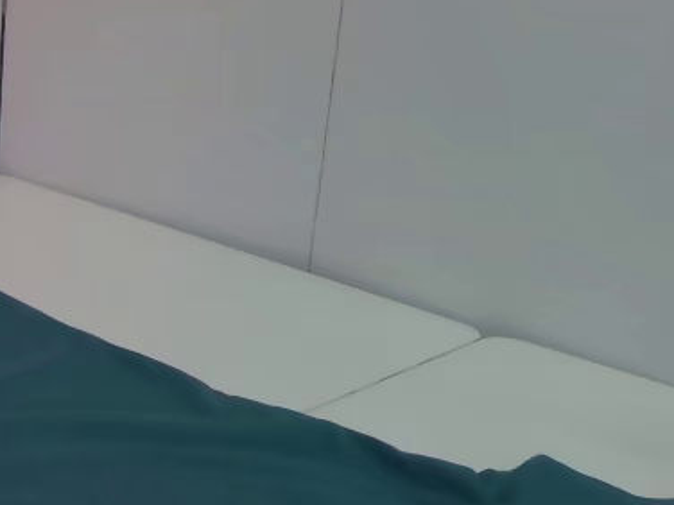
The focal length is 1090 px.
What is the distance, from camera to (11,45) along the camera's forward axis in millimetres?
1161

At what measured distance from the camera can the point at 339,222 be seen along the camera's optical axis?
989 mm

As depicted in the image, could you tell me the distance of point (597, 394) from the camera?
2.580 feet

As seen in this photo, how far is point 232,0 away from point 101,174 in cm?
23.4

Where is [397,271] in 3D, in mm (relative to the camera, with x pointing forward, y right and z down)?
(961, 53, 16)

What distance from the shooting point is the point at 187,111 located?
3.484 ft

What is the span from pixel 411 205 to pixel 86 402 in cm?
39.5

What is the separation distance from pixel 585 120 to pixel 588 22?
7.4 centimetres

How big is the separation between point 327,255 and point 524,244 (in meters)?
0.20

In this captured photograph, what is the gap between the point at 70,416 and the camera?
612 millimetres

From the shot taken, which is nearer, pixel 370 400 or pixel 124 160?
pixel 370 400

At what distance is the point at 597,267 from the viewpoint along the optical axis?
2.813 ft

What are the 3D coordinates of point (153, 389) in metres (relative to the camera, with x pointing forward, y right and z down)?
(0.663, -0.110, 0.083)

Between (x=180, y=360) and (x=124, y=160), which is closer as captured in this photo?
(x=180, y=360)

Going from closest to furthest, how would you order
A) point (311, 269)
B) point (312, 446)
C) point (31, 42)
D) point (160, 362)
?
point (312, 446)
point (160, 362)
point (311, 269)
point (31, 42)

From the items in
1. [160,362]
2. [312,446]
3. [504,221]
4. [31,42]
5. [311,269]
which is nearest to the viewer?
[312,446]

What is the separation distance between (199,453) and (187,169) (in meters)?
0.53

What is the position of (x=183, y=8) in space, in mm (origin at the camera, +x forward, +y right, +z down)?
(1048, -141, -227)

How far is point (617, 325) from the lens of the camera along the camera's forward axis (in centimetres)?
85.3

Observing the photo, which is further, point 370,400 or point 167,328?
point 167,328

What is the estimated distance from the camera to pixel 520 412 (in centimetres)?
72.5

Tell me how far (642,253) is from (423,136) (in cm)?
21.3

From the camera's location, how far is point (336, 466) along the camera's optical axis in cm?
59.0
